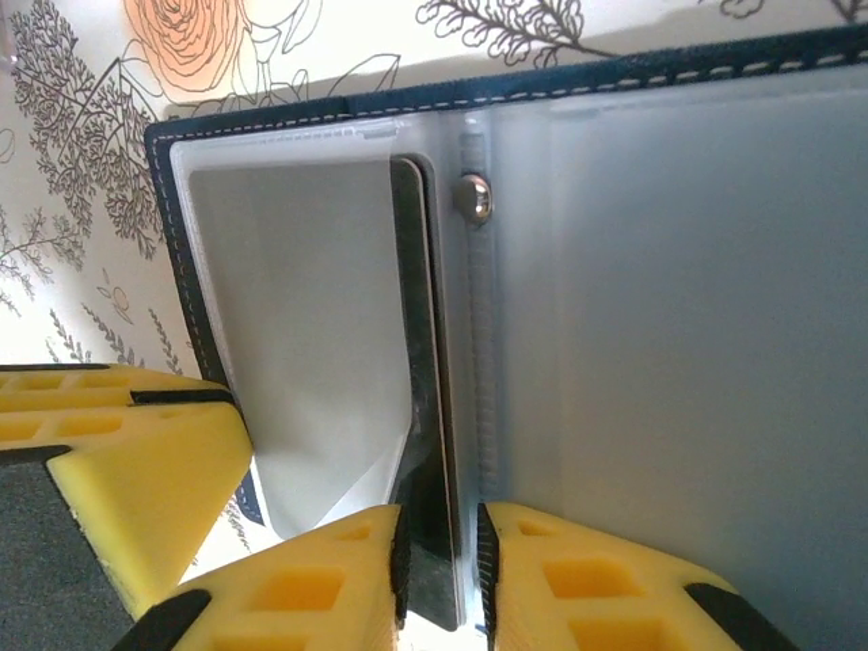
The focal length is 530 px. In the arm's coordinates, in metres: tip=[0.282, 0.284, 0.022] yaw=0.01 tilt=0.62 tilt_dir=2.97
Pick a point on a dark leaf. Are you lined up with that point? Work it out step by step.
Dark leaf: at (431, 407)
Going straight down, the gripper lands at: (444, 526)
Gap right in the picture ~ 0.000 m
Gap up in the picture ~ 0.026 m
Picture right, in the arm's axes = (cos(yaw), sin(yaw)) = (cos(0.01), sin(0.01)) = (1.000, 0.010)
Picture up, in the arm's axes = (-sin(yaw), cos(yaw)) = (-0.010, 1.000)
Move = gap right * picture right + gap up * picture up = 0.000 * (1.000, 0.010) + 0.026 * (-0.010, 1.000) = (0.000, 0.026) m
New position = tip + move = (0.282, 0.284) + (0.000, 0.026) = (0.282, 0.310) m
Distance to move = sqrt(0.000**2 + 0.026**2) = 0.026 m
Lined up (within 0.02 m)? 0.026 >= 0.02, so no
